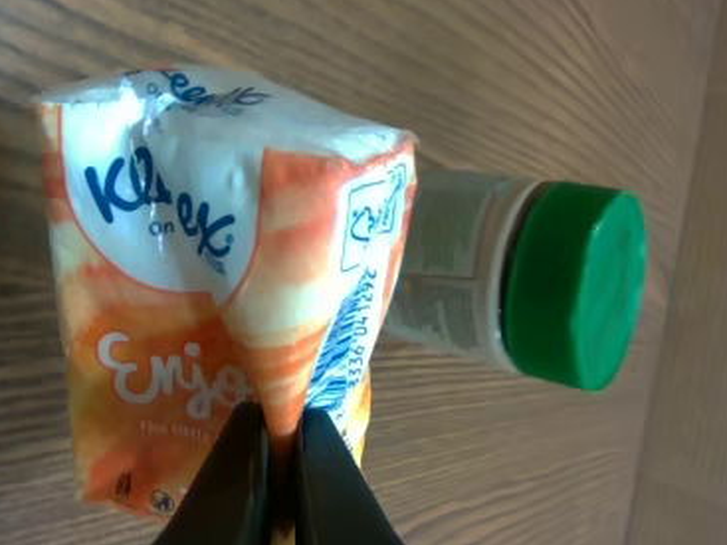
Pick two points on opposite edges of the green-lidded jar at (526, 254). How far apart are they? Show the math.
Real size ≈ 6.2 cm
Edge pixels: (500, 368), (544, 180)
Apparent size = √((544 − 500)² + (368 − 180)²) = 193 px
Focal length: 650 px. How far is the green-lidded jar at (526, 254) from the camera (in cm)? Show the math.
Depth = focal length × real size ÷ apparent size = 650 × 6.2 ÷ 193 = 20.9 cm
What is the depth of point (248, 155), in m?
0.080
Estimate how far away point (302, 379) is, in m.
0.083
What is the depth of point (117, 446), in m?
0.099
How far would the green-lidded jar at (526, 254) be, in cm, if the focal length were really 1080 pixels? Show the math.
Depth = focal length × real size ÷ apparent size = 1080 × 6.2 ÷ 193 = 34.7 cm
